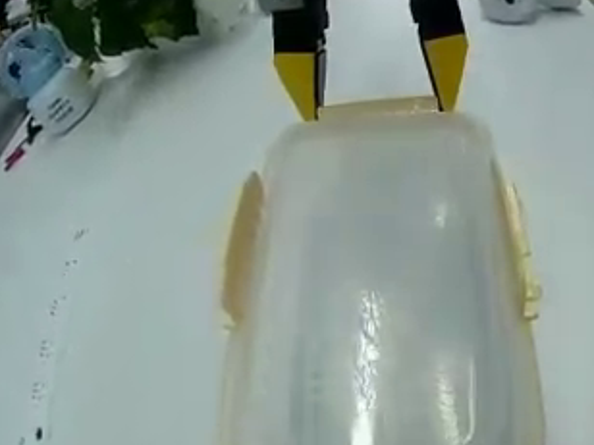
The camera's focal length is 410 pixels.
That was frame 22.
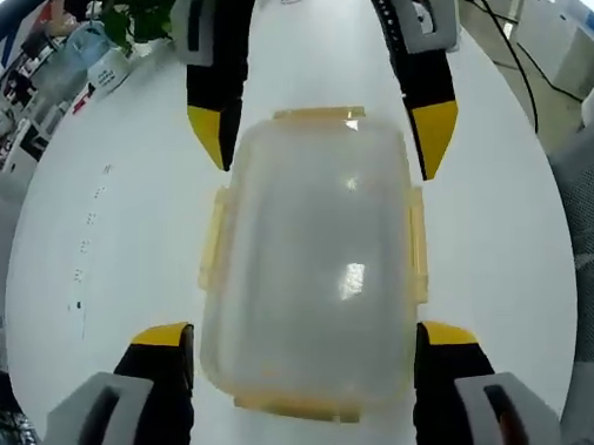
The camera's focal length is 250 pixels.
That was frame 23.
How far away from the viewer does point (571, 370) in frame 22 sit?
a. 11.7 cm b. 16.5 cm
b
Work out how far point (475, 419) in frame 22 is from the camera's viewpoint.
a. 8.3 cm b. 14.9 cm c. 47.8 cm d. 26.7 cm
b
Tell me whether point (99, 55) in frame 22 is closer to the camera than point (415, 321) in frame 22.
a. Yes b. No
b
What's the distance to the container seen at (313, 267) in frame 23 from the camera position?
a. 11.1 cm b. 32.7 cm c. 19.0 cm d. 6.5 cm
c
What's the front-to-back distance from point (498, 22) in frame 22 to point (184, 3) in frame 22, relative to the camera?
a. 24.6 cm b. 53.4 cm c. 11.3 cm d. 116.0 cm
c
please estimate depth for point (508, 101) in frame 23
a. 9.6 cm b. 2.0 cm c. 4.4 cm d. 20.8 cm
d
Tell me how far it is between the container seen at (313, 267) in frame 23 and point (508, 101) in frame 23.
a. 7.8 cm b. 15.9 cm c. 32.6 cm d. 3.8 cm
c
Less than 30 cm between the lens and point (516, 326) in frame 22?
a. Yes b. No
a
